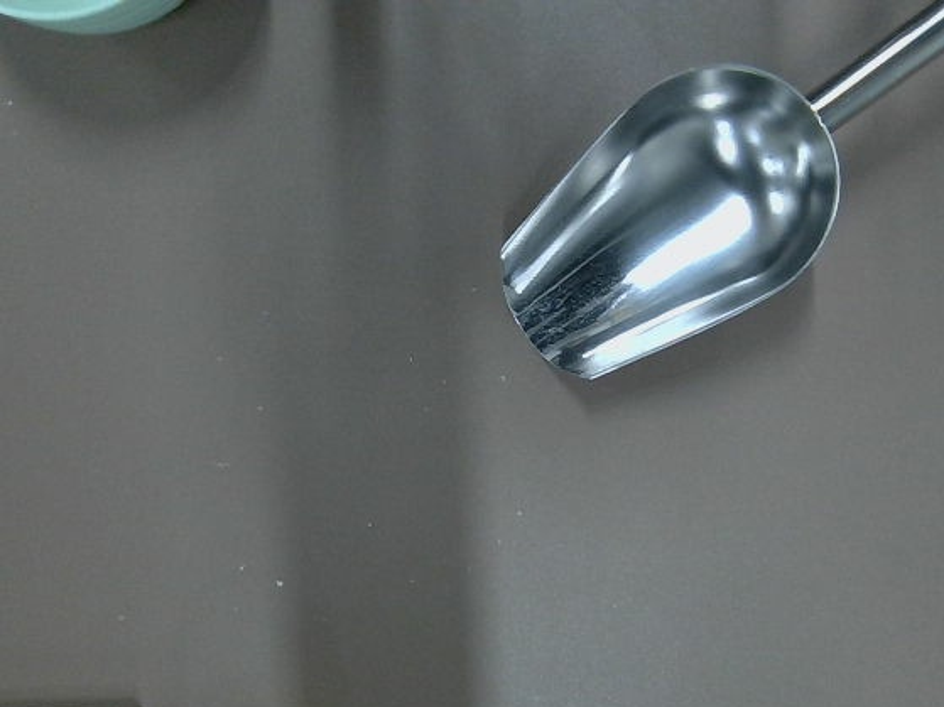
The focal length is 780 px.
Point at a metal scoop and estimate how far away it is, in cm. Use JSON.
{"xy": [699, 203], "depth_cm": 33.3}
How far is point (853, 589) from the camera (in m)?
0.359
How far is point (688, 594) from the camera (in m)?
0.363
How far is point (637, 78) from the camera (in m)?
0.358
